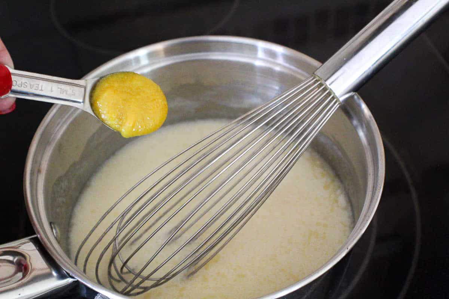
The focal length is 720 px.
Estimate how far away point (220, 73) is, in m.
0.379
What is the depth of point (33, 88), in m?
0.276
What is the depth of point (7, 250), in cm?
27.8
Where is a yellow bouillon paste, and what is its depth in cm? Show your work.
Position in the image: (128, 103)
Edge pixels: (92, 89), (165, 117)
Span in pixels = sqrt((165 - 92)^2 + (117 - 89)^2) = 78 px
Physical span: about 3.4 cm
Distance = focal length * physical span / span in pixels = 720 * 3.4 / 78 = 31.4 cm
